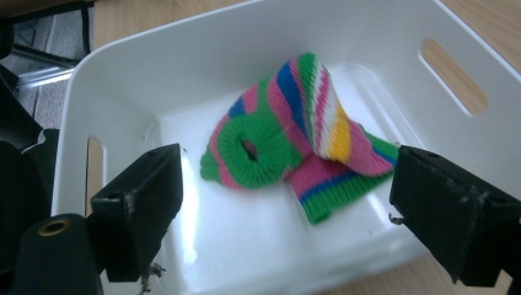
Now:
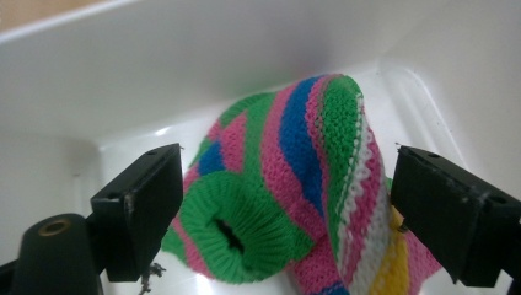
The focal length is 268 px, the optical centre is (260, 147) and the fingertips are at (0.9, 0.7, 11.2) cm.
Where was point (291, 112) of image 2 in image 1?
[283, 71]
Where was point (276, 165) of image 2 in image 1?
[278, 99]
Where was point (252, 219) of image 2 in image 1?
[263, 133]
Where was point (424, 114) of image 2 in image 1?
[376, 93]
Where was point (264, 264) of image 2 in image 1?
[273, 165]
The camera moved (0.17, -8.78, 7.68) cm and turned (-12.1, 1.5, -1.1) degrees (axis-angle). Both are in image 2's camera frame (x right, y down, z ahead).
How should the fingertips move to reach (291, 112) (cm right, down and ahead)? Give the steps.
In image 1: (283, 71)
Lens distortion: small
With the camera's turn undone = (283, 71) rotated by (12.1, -1.5, 1.1) degrees = (280, 6)
Shift in y = 6 - 112 = -106 px
Pixels from centre = 6 - 147 = -141 px
Depth = (focal length × move down - pixels from centre × move ahead) / shift = (268 × (-8.78) - (-141) × 7.68) / (-106) = (-2353.04 - (-1082.88)) / (-106) = -1270.16 / (-106) = 12.0 cm
Right of the camera = (x - centre x) × depth / focal length = (291 - 260) × 12.0 / 268 = 1.4 cm
Down from the camera = (y - centre y) × depth / focal length = (112 - 147) × 12.0 / 268 = -1.6 cm
Offset = (right, down, depth) - fingertips = (1.4, -1.6, 12.0) - (0.9, 0.7, 11.2) = (0.5, -2.3, 0.8) cm
Would the fingertips close on that exact spot? no
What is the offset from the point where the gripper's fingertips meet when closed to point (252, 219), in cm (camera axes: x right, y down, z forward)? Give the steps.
In image 1: (263, 133)
Lens distortion: small
With the camera's turn undone = (263, 133) rotated by (12.1, -1.5, 1.1) degrees = (257, 75)
Shift in y = 75 - 219 = -144 px
Pixels from centre = 75 - 147 = -72 px
Depth = (focal length × move down - pixels from centre × move ahead) / shift = (268 × (-8.78) - (-72) × 7.68) / (-144) = (-2353.04 - (-552.96)) / (-144) = -1800.08 / (-144) = 12.5 cm
Right of the camera = (x - centre x) × depth / focal length = (252 - 260) × 12.5 / 268 = -0.4 cm
Down from the camera = (y - centre y) × depth / focal length = (219 - 147) × 12.5 / 268 = 3.4 cm
Offset = (right, down, depth) - fingertips = (-0.4, 3.4, 12.5) - (0.9, 0.7, 11.2) = (-1.3, 2.7, 1.3) cm
Would the fingertips close on that exact spot? no
